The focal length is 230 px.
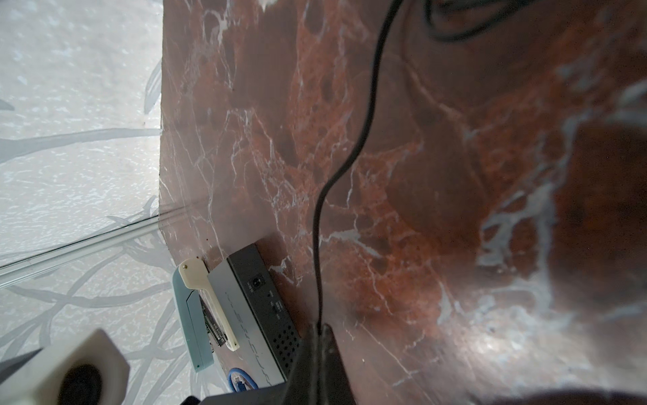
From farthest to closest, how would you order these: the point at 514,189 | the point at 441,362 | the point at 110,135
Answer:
the point at 110,135 > the point at 441,362 > the point at 514,189

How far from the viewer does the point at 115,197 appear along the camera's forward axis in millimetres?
473

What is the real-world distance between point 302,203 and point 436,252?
0.075m

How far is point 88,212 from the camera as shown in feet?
1.538

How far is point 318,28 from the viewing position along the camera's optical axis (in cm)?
9.1

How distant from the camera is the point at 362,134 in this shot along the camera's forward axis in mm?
93

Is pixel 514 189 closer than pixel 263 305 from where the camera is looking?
Yes

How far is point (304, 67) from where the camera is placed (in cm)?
10.2

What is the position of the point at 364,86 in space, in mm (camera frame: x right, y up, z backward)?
(18, 41, -85)

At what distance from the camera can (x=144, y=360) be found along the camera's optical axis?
56.7cm

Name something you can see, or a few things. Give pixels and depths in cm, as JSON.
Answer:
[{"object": "grey switch", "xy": [244, 315], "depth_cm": 20.0}]

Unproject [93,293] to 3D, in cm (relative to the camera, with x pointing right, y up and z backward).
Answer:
(-54.4, -20.4, -55.7)

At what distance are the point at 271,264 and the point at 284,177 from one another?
3.21 inches

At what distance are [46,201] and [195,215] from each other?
11.68 inches

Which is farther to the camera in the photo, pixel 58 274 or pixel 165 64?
pixel 58 274

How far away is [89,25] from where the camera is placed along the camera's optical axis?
20.7cm

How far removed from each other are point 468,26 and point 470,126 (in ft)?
0.078

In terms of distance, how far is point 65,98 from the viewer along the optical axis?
25.4 centimetres
